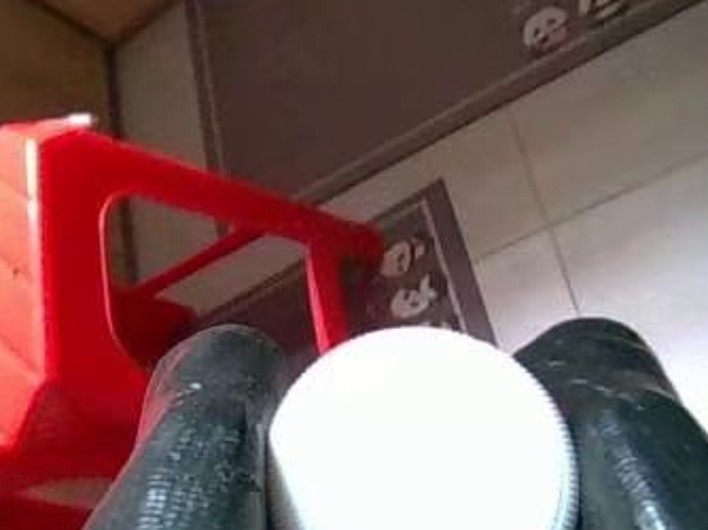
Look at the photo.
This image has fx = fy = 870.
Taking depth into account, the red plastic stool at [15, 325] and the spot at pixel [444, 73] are 63.3 cm apart.
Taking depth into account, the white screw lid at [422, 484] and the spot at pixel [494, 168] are 94.5 cm apart.
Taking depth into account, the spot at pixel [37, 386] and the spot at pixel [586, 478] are 58.7 cm apart.
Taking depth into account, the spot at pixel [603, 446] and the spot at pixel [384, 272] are 95.3 cm apart.
